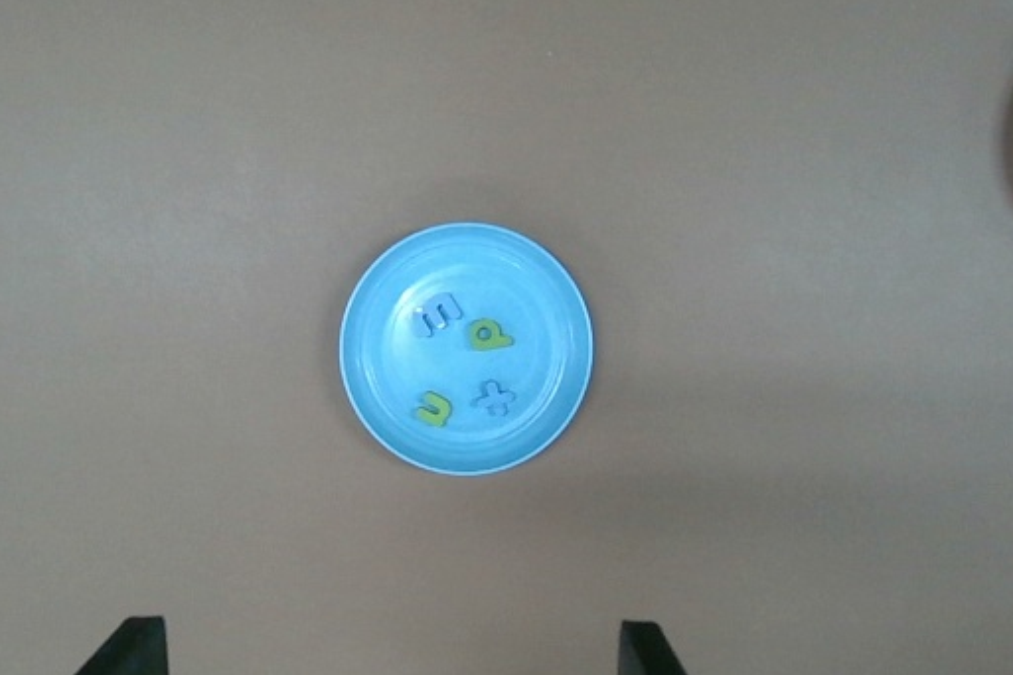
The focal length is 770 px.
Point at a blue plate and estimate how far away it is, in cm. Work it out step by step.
Pixel: (470, 350)
Edge pixels: (338, 349), (593, 349)
Size in pixels = 593 - 338 = 255 px
Actual size ~ 20.2 cm
Depth = focal length * actual size / size in pixels = 770 * 20.2 / 255 = 61.0 cm
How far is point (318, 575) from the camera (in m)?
0.647
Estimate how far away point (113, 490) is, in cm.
63.7
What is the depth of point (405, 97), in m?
0.610
